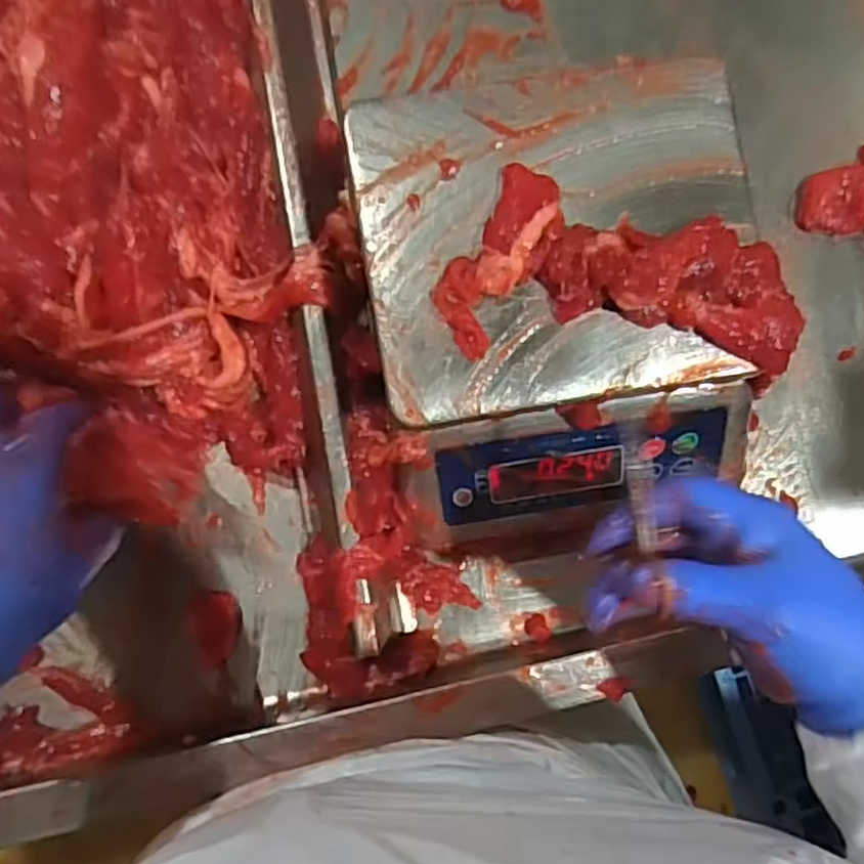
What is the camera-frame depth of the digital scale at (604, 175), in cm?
47.0
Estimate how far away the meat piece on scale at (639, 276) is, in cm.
40.6
